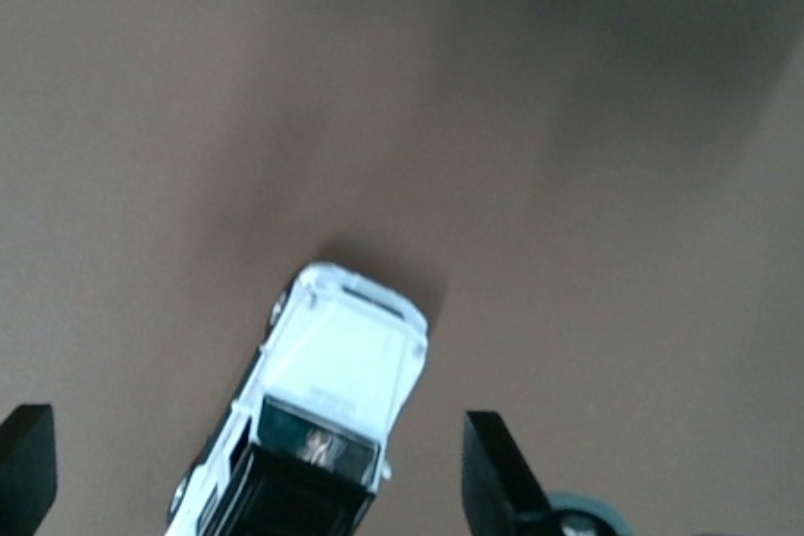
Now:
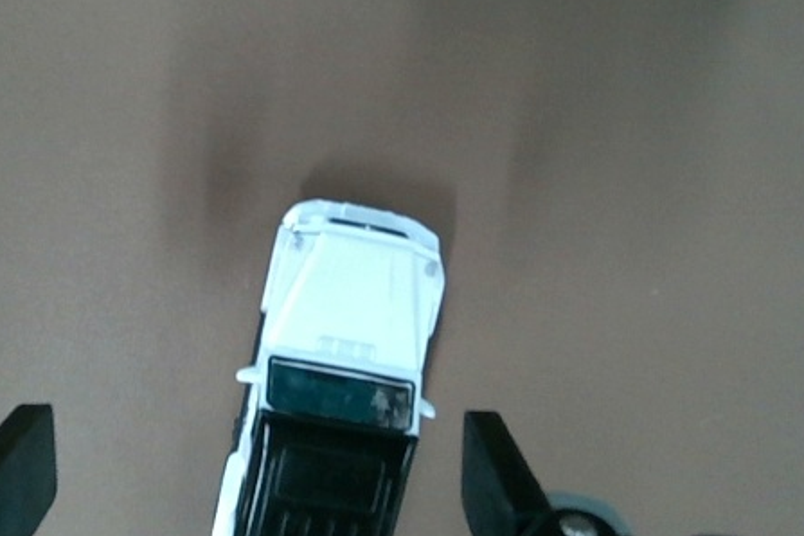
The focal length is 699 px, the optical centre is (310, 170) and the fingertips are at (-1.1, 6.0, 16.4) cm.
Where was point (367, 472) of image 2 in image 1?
[327, 514]
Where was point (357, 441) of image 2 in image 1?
[323, 486]
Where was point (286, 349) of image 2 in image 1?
[280, 392]
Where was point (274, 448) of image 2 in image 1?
[254, 476]
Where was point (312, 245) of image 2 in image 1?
[323, 308]
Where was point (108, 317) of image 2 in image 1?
[118, 323]
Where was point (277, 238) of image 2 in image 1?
[294, 290]
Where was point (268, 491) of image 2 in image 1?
[240, 512]
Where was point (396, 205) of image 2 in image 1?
[396, 284]
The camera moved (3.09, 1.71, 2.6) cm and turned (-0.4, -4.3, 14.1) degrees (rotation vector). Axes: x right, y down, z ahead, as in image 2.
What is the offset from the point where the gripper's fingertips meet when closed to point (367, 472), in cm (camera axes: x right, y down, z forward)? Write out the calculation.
Same point in image 1: (327, 514)
Lens distortion: small
Without the rotation = (327, 514) rotated by (0.4, 4.3, -14.1) degrees = (462, 490)
Parallax in x = 462 - 367 = 95 px
Pixels from centre = 462 - 310 = 152 px
Depth = (focal length * move right - pixels from centre * move ahead) / parallax = (699 * 3.09 - 152 * 2.6) / 95 = (2159.91 - 395.2) / 95 = 1764.71 / 95 = 18.6 cm
Right of the camera = (x - centre x) * depth / focal length = (367 - 310) * 18.6 / 699 = 1.5 cm
Down from the camera = (y - centre y) * depth / focal length = (472 - 170) * 18.6 / 699 = 8.0 cm
From the fingertips = (right, down, depth) - fingertips = (1.5, 8.0, 18.6) - (-1.1, 6.0, 16.4) = (2.6, 2.0, 2.2) cm
Would the fingertips close on that exact spot? no
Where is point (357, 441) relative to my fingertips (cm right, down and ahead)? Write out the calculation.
Same point in image 1: (323, 486)
Lens distortion: small
Without the rotation = (323, 486) rotated by (0.4, 4.3, -14.1) degrees = (452, 464)
Parallax in x = 452 - 357 = 95 px
Pixels from centre = 452 - 310 = 142 px
Depth = (focal length * move right - pixels from centre * move ahead) / parallax = (699 * 3.09 - 142 * 2.6) / 95 = (2159.91 - 369.2) / 95 = 1790.71 / 95 = 18.8 cm
Right of the camera = (x - centre x) * depth / focal length = (357 - 310) * 18.8 / 699 = 1.3 cm
Down from the camera = (y - centre y) * depth / focal length = (441 - 170) * 18.8 / 699 = 7.3 cm
From the fingertips = (right, down, depth) - fingertips = (1.3, 7.3, 18.8) - (-1.1, 6.0, 16.4) = (2.4, 1.3, 2.4) cm
Would the fingertips close on that exact spot? no
